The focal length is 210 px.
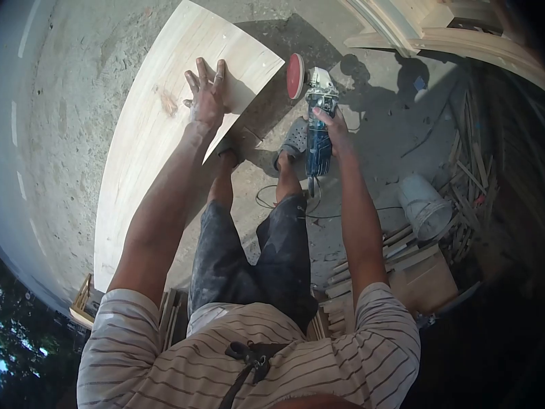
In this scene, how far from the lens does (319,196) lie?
126.6cm

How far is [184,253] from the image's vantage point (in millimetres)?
1566

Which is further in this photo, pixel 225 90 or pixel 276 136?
pixel 276 136

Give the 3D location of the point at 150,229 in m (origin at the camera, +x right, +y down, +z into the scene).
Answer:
(-0.165, 0.035, 0.248)

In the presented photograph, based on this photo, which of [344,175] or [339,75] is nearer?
[344,175]

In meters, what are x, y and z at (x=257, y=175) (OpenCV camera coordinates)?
(-0.078, -0.156, 1.118)

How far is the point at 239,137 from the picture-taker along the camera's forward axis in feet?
3.303

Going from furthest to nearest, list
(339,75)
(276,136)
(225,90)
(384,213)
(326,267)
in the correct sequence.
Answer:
(326,267), (384,213), (276,136), (339,75), (225,90)

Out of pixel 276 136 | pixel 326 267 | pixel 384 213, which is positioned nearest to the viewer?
pixel 276 136

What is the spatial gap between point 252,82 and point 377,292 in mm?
501

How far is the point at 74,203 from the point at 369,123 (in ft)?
7.667

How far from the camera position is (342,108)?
87.3cm

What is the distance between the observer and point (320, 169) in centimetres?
49.0

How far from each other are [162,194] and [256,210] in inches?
41.48

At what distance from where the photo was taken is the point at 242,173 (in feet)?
3.670

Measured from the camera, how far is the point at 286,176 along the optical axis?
82.3 centimetres

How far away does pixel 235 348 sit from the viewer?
0.217 meters

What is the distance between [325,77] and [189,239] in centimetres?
143.2

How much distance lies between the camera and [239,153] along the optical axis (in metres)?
1.048

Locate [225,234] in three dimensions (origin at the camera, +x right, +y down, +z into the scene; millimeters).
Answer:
(-152, 98, 662)

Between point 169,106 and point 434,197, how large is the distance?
1.355 meters

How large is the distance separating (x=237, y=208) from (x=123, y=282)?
3.574 ft
